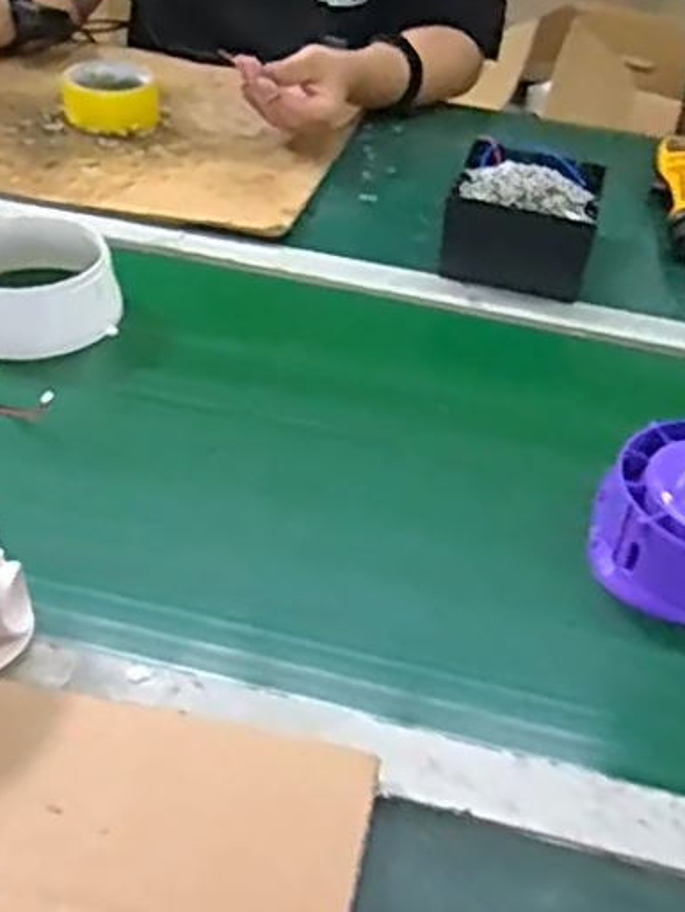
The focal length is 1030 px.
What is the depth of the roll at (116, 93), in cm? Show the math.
Endpoints: (59, 97), (159, 97)
Real size ≈ 10.0 cm
Size in pixels = 159 - 59 = 100 px
Distance from the camera = focal length × real size / size in pixels = 1030 × 10.0 / 100 = 103.0 cm
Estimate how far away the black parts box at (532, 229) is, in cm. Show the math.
Endpoints: (446, 201), (595, 237)
Real size ≈ 13.0 cm
Size in pixels = √((595 - 446)² + (237 - 201)²) = 153 px
Distance from the camera = focal length × real size / size in pixels = 1030 × 13.0 / 153 = 87.5 cm
